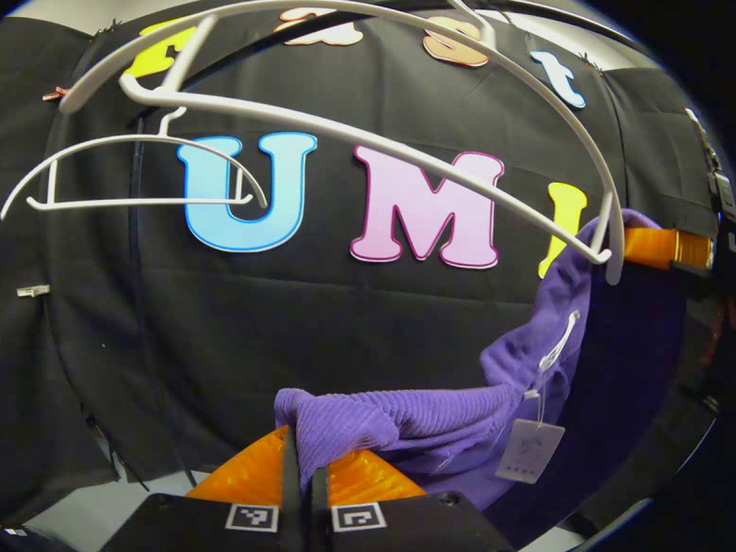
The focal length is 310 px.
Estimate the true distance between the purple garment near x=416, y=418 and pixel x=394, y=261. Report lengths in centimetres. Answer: approx. 52.9 centimetres
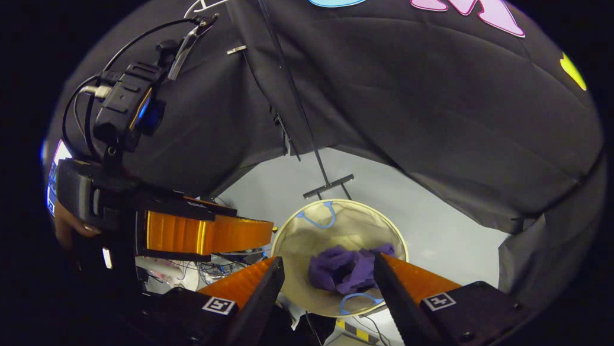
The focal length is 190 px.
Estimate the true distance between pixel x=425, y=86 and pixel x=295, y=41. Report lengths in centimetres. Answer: approx. 59.1 centimetres
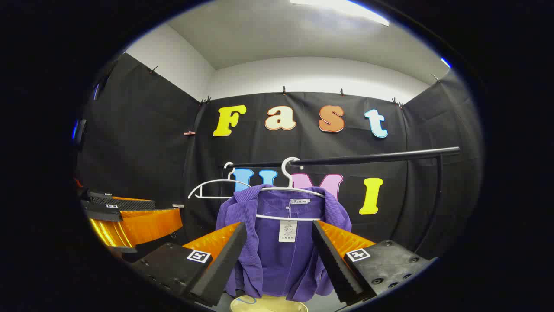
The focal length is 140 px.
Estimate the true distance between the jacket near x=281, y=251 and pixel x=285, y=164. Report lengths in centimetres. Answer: approx. 29.6 centimetres
